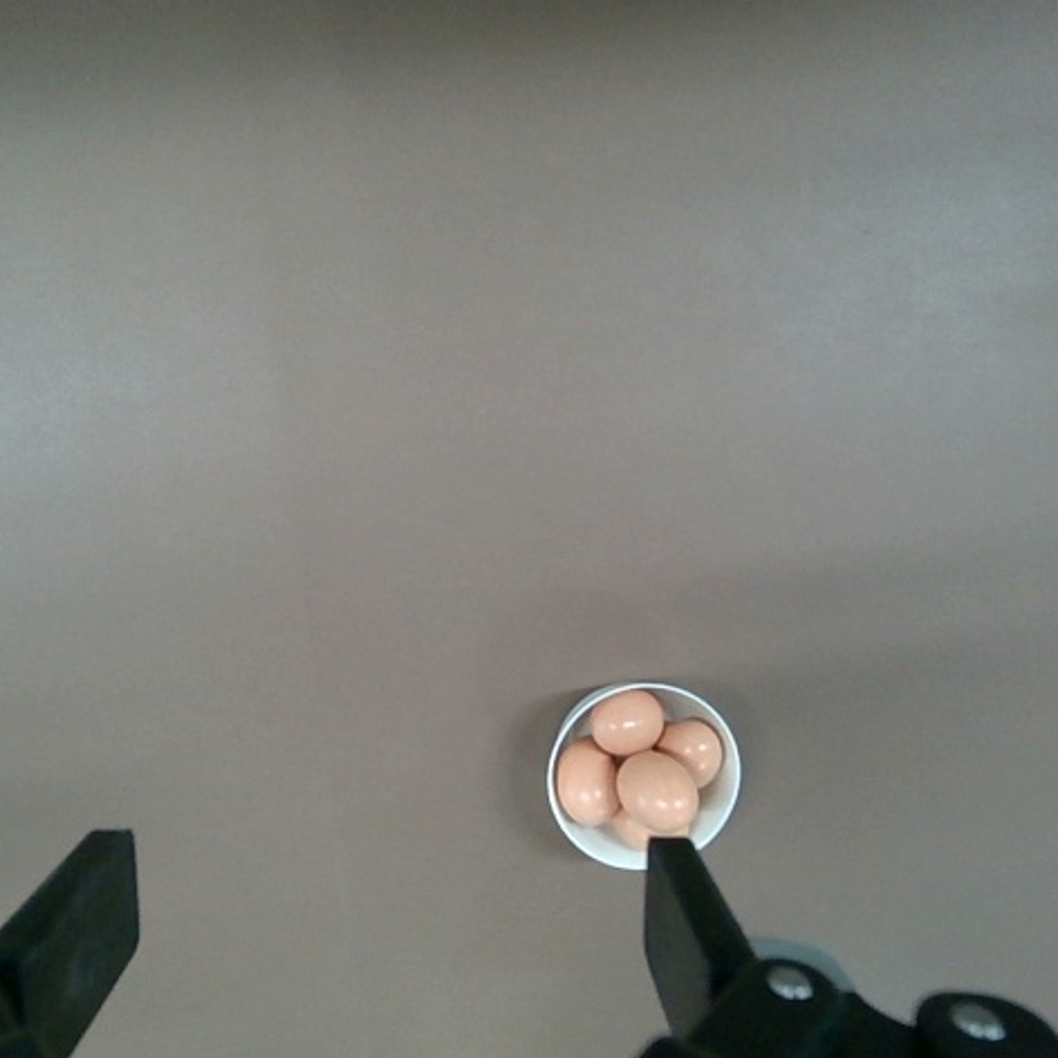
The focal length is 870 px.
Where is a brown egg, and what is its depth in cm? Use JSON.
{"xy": [626, 725], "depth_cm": 52.2}
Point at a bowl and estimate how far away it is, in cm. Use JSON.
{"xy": [597, 843], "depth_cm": 53.8}
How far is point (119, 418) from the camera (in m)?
0.54
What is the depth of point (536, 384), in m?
0.55
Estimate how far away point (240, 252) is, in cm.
53.1
